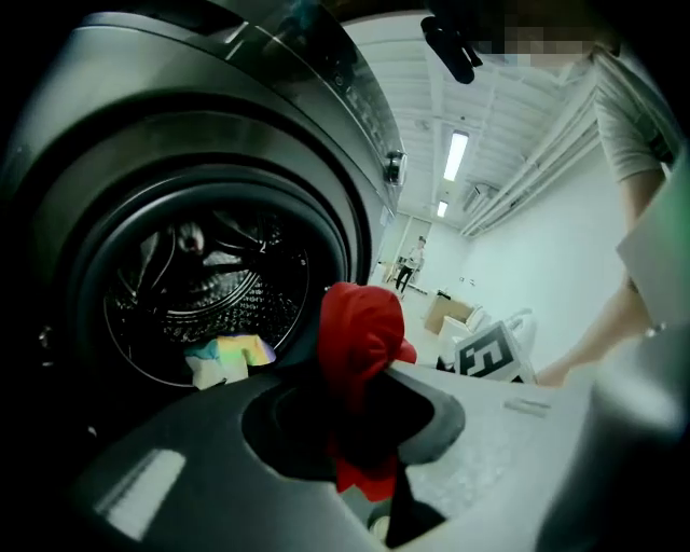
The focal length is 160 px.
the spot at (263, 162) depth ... 0.10 meters
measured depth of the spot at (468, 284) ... 3.32 meters
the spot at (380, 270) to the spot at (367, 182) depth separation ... 3.29 meters
